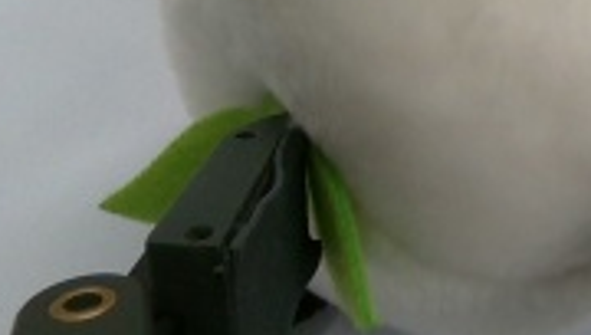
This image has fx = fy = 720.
The distance between the camera and the point at (x=576, y=224) comes out to nine centimetres.
The segment joining the point at (x=1, y=257) and the point at (x=582, y=8) has a length of thirteen centimetres.
The point at (x=582, y=8) is at a depth of nine centimetres.
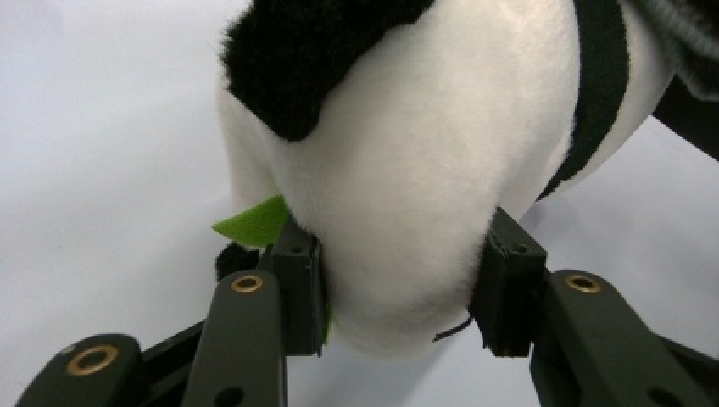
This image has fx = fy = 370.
The distance between the camera and the point at (x=496, y=329) comes out to eight centimetres.
The segment joining the point at (x=333, y=360) and the point at (x=563, y=153) has a length of eleven centimetres.
The point at (x=668, y=217) is at a depth of thirty centimetres.
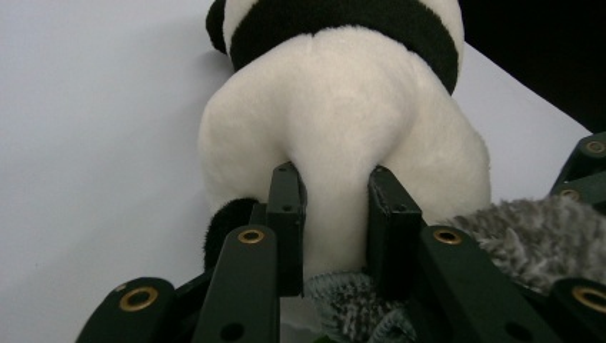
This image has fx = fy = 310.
The distance between the camera and the point at (x=456, y=193) comes out to nine centimetres.
The segment joining the point at (x=333, y=209) and the point at (x=106, y=17) has a length of twenty-four centimetres.
The point at (x=212, y=75) is at a depth of twenty-three centimetres.
